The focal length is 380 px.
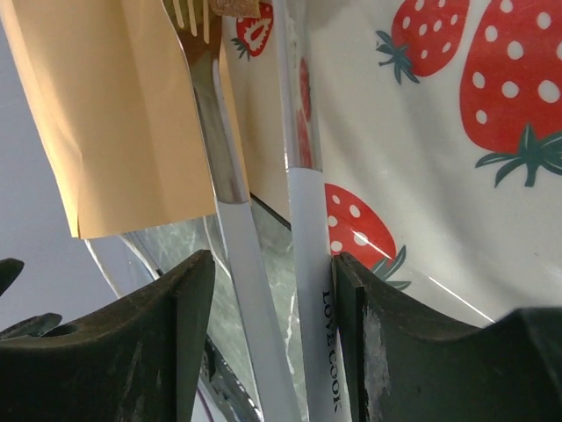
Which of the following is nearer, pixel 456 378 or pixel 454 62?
pixel 456 378

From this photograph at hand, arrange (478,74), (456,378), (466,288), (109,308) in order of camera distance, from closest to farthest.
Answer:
(456,378) → (109,308) → (478,74) → (466,288)

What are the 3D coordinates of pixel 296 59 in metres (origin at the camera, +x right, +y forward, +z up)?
(0.006, 0.148, 0.059)

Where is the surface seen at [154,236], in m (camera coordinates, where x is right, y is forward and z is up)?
(-0.201, 0.612, -0.041)

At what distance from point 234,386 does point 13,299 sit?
0.51 metres

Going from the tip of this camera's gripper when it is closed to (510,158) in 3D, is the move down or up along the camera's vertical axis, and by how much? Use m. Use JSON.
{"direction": "up", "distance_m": 0.037}

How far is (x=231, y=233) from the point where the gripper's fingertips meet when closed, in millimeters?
22

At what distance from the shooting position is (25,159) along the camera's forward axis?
24.34 inches

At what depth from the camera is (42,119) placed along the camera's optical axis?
0.639 ft

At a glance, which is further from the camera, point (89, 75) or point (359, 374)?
point (89, 75)

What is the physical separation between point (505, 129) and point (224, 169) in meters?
0.11

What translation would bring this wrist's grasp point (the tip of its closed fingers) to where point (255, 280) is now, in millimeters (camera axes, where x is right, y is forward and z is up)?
(-7, 3, -10)

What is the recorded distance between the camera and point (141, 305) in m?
0.09

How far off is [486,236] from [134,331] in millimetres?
134

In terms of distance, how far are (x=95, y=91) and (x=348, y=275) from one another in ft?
0.53

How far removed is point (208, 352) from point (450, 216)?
459 mm

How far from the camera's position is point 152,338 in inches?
3.13

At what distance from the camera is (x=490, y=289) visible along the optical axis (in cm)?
15.5

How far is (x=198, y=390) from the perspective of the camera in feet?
2.04

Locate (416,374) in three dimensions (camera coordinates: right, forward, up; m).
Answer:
(0.019, 0.053, -0.023)

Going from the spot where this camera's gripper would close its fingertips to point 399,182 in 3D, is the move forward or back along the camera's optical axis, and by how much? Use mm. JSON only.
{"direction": "forward", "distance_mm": 30}

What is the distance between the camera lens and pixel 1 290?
0.920 ft

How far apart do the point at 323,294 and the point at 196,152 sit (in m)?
0.11

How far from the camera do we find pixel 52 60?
0.612 feet

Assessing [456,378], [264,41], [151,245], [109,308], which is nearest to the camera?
[456,378]

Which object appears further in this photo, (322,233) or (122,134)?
(122,134)

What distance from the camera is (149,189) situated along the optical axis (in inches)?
8.04
